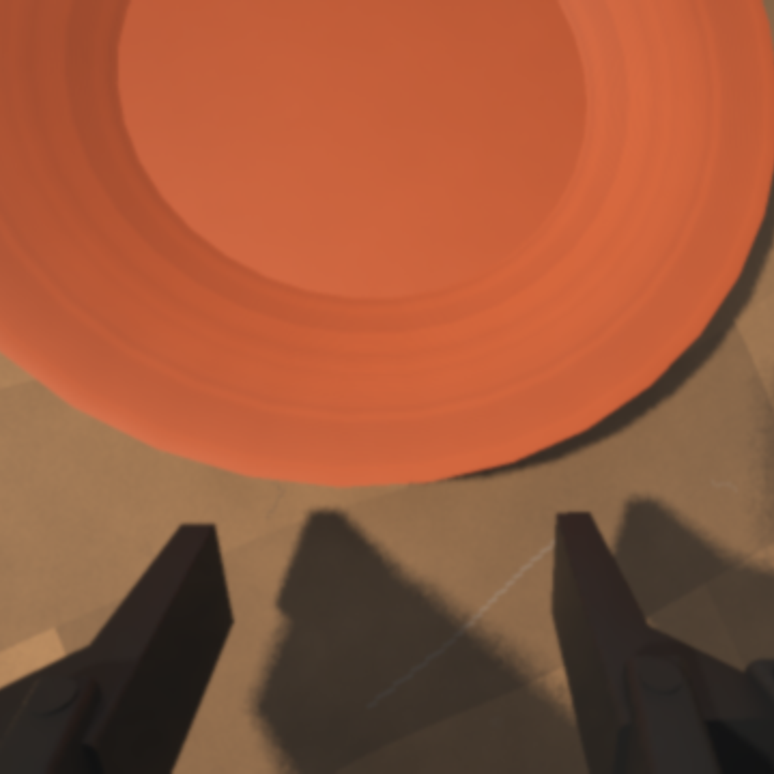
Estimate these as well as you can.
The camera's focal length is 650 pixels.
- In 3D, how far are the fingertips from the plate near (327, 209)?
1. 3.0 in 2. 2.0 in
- 1. 3.0 in
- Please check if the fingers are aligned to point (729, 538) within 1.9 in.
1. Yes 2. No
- 2. No
